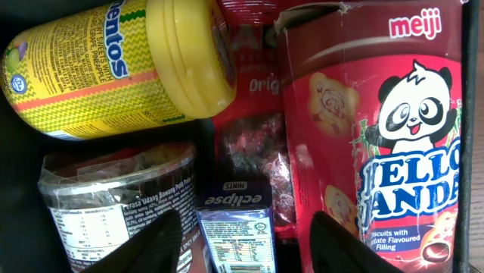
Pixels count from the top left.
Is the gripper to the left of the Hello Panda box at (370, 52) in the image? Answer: yes
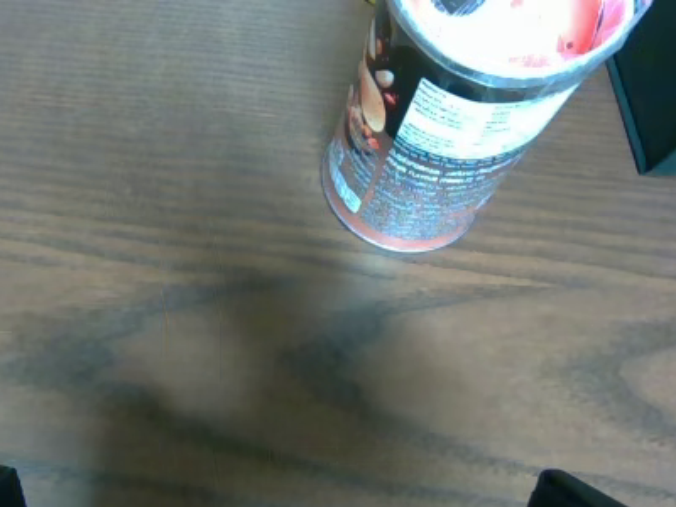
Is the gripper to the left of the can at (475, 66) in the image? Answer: yes
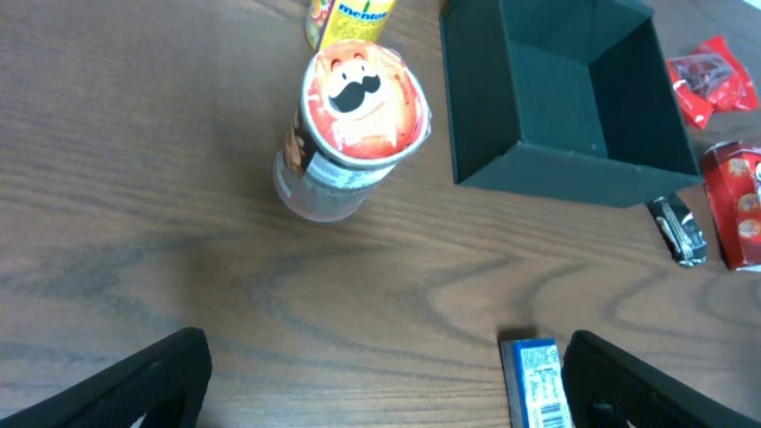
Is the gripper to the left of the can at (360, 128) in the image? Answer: no
